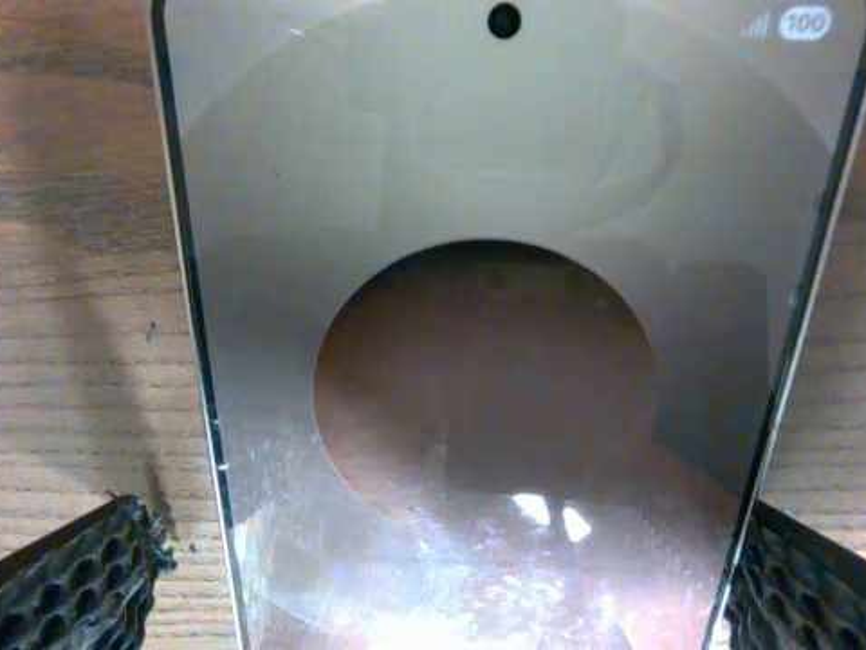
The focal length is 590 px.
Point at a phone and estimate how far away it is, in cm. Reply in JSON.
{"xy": [506, 190], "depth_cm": 6.6}
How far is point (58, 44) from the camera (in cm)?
7.1
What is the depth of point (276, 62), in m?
0.06
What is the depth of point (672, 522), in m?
0.08
